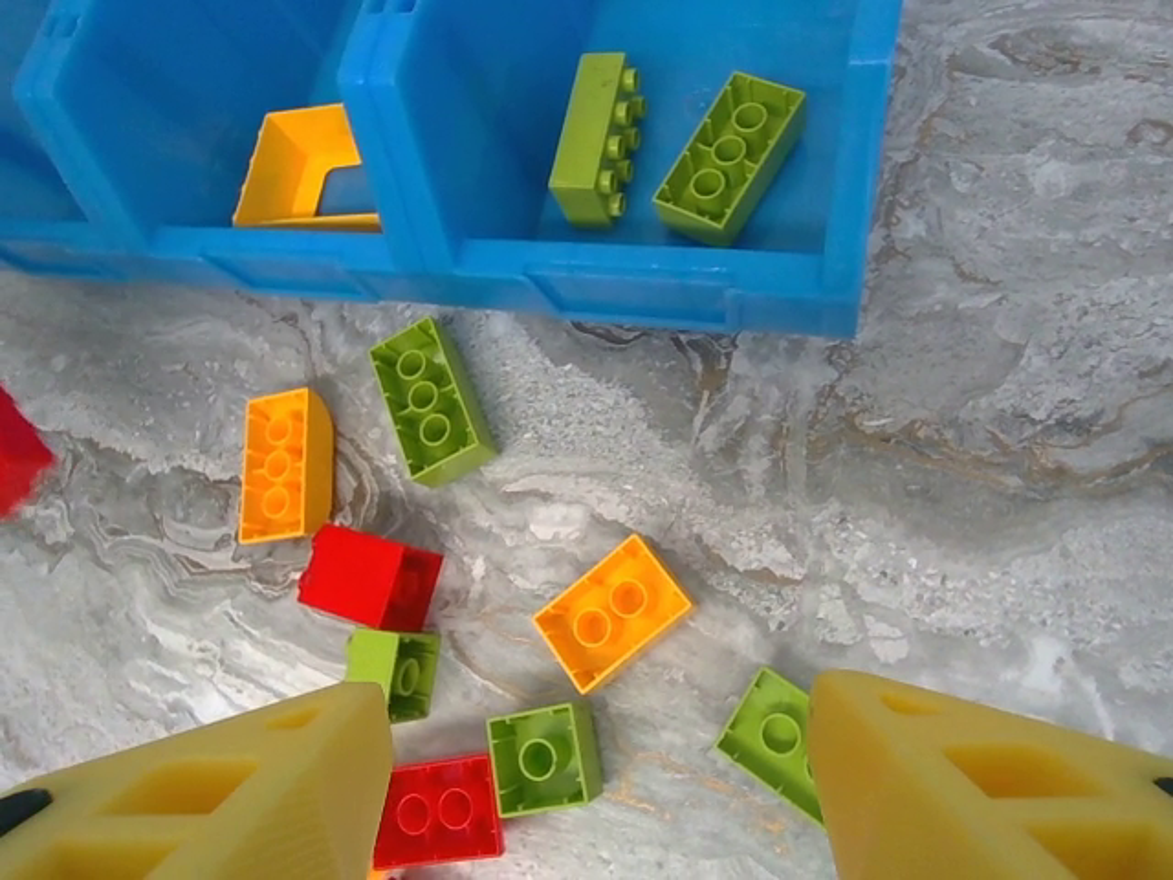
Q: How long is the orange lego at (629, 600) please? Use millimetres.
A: 48
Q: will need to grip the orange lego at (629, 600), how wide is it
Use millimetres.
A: 31
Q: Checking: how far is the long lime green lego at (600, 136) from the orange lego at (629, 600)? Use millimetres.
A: 178
